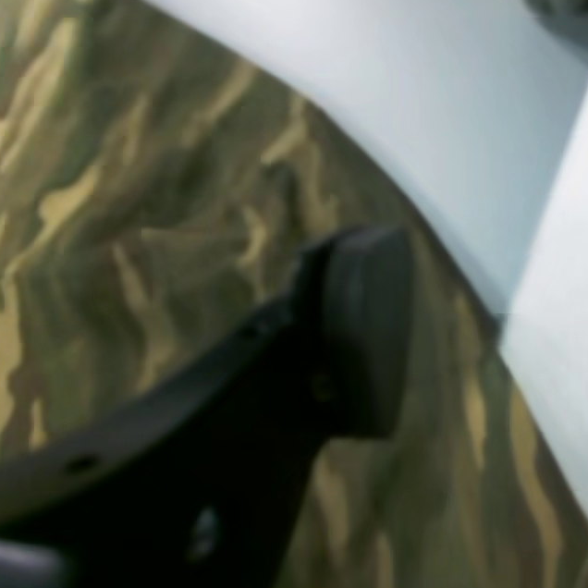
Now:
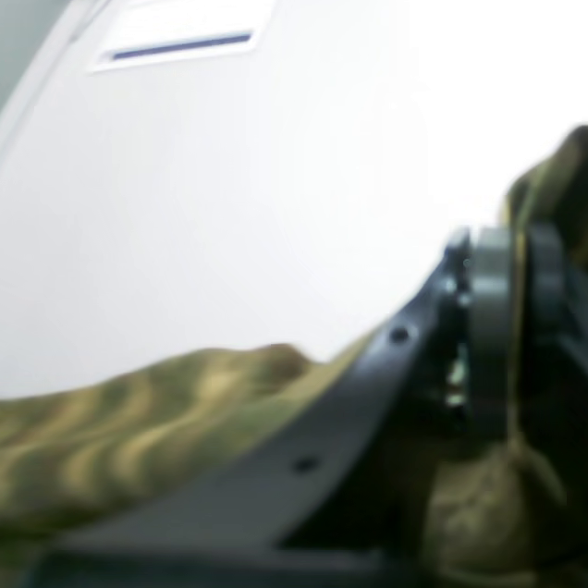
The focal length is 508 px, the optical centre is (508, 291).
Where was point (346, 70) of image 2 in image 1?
out of view
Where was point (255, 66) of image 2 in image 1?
out of view
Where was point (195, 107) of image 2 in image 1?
out of view
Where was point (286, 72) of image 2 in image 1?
out of view
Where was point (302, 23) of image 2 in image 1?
out of view
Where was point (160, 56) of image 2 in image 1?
out of view
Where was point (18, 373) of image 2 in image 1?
out of view
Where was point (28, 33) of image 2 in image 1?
out of view
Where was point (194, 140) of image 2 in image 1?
out of view
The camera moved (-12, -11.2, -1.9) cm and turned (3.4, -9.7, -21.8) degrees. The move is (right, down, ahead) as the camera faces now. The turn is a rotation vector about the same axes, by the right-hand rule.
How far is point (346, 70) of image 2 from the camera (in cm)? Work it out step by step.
Match in image 1: out of view, so can't triangulate
Estimated depth ≈ 37.3 cm
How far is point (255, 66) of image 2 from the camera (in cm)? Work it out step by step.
Match in image 1: out of view, so can't triangulate
Estimated depth ≈ 41.2 cm
